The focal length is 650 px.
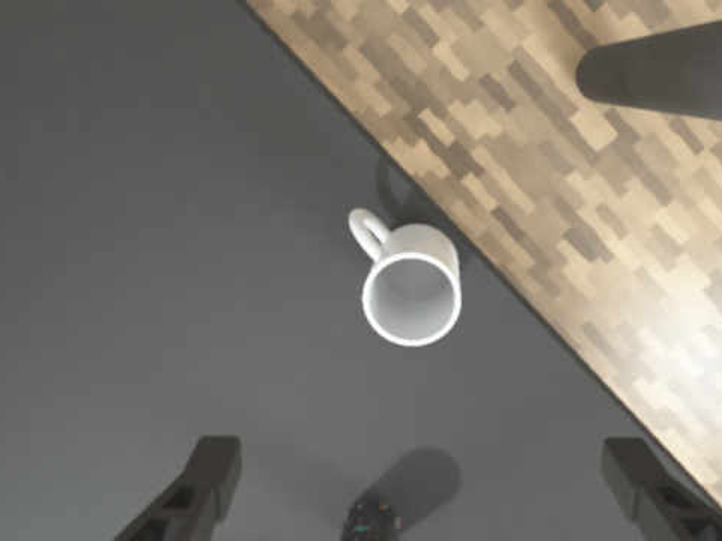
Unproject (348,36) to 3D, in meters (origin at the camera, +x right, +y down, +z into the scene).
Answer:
(-0.020, -0.384, 1.074)

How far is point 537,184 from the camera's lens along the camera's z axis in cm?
110.2

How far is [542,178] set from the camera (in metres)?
1.098

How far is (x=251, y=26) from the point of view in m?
0.497

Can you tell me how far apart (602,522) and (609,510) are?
0.014 meters

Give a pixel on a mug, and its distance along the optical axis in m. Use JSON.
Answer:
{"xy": [408, 284], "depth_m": 0.535}

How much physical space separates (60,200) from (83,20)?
0.146 meters

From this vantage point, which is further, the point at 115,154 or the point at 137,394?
the point at 137,394

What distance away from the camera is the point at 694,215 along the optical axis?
1084 mm

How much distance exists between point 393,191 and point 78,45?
269 mm

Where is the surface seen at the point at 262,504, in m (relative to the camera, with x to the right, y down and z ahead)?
(-0.092, 0.219, 0.617)

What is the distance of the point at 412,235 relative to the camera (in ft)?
1.600

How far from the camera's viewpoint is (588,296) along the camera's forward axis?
114.6 cm

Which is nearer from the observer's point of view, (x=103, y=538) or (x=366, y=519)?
(x=366, y=519)

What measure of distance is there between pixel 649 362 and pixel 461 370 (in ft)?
2.485

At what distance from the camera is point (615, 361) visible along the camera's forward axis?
1173mm

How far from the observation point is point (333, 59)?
1.088 m

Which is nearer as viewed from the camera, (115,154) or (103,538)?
(115,154)
